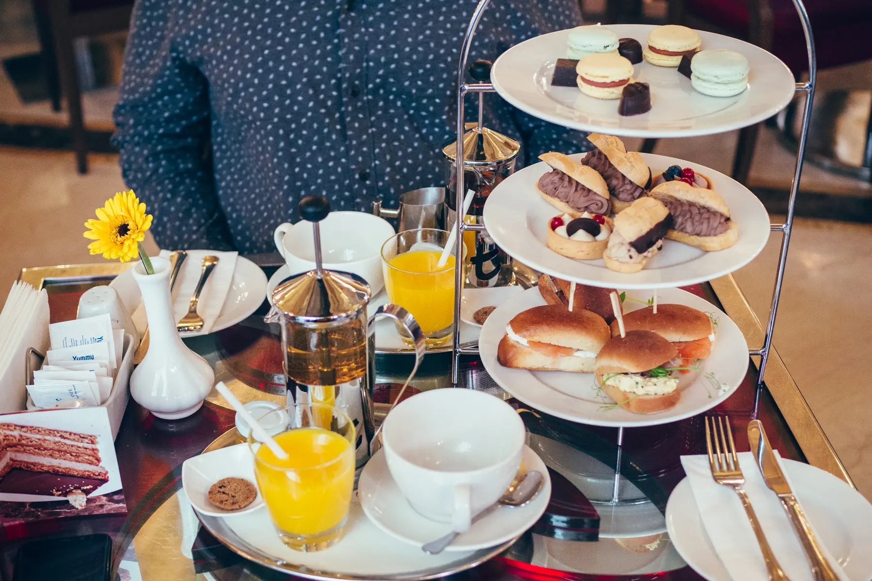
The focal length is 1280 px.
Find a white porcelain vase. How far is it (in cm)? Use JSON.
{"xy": [166, 354], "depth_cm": 109.6}
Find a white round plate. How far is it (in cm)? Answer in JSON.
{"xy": [663, 84], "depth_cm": 101.7}
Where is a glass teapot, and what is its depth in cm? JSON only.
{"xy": [335, 337], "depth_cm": 99.6}
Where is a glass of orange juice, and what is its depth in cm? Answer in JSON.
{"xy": [308, 475], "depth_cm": 91.8}
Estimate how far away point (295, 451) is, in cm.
96.6
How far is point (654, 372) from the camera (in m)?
1.034
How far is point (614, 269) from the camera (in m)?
0.991
